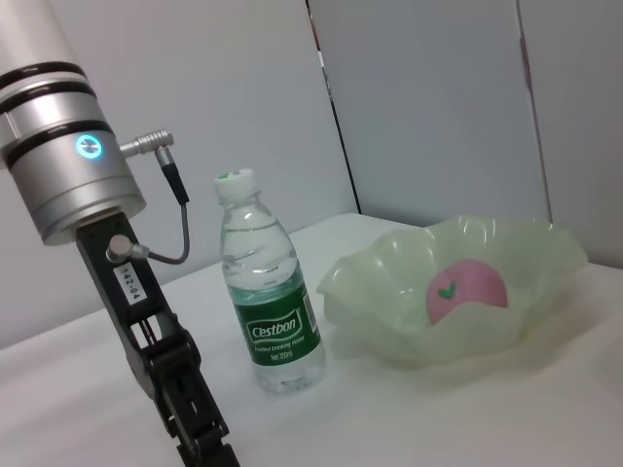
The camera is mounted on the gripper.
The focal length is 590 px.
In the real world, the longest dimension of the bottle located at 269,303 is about 18 centimeters.
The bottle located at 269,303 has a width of 6 centimeters.
